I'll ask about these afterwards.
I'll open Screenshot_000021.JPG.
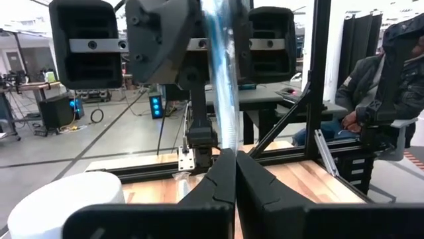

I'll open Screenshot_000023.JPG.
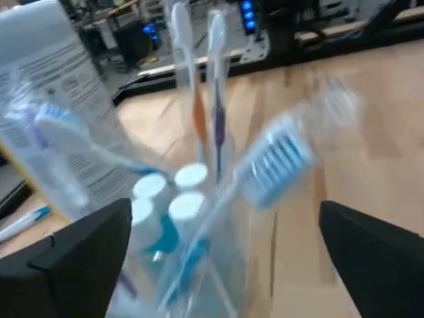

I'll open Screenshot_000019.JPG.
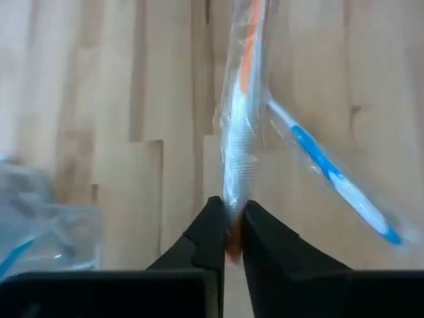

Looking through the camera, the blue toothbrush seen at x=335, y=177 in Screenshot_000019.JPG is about 23.7 cm away.
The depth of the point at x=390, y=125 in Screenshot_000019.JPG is 23.2 cm.
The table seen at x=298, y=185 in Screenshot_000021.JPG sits 58.2 cm from the camera.
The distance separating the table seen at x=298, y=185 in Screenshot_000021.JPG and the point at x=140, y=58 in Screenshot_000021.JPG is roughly 56.3 cm.
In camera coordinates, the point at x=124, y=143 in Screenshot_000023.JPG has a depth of 28.4 cm.
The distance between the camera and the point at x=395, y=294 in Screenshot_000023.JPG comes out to 7.3 cm.
